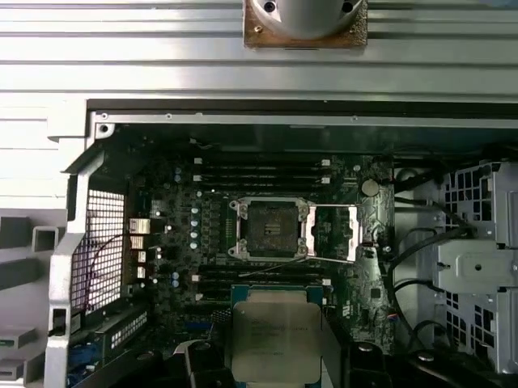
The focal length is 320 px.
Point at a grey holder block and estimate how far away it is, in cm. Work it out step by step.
Position in the image: (14, 228)
Edges: (15, 217), (15, 246)
Apparent size = 246 − 217 = 29 px
Physical size ≈ 3.7 cm
Depth = focal length × physical size / apparent size = 320 × 3.7 / 29 = 40.8 cm
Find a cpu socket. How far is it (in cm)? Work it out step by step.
Position in the image: (270, 224)
Edges: (236, 229), (307, 229)
Apparent size = 307 − 236 = 71 px
Physical size ≈ 8.2 cm
Depth = focal length × physical size / apparent size = 320 × 8.2 / 71 = 37.0 cm
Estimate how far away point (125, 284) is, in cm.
35.3
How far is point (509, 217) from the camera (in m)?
0.29
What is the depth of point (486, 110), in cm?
23.1
